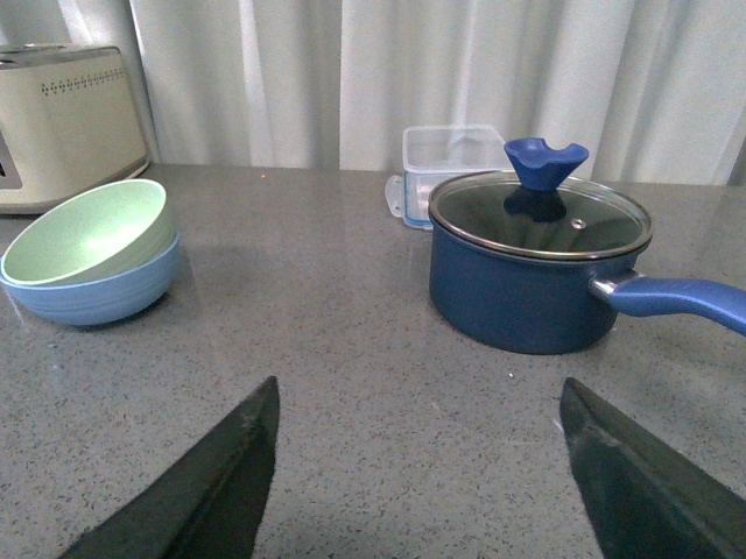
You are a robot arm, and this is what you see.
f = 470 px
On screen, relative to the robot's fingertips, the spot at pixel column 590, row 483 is lower.
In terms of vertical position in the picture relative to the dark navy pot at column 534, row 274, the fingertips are further down.
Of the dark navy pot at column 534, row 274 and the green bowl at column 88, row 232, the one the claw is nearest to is the dark navy pot.
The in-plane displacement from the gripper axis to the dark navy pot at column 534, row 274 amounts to 9.8 cm right and 7.7 cm down.
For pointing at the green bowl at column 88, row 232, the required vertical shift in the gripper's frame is down.
